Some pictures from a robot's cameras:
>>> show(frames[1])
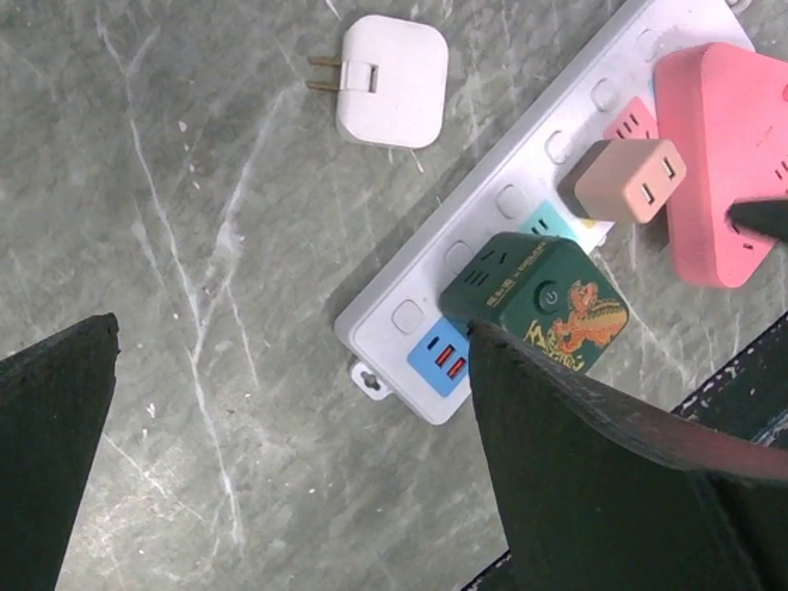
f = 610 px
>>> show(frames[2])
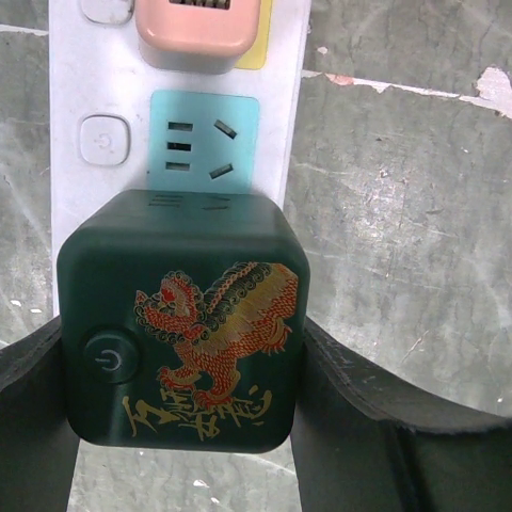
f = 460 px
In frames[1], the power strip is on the right.
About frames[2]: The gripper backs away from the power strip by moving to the right.
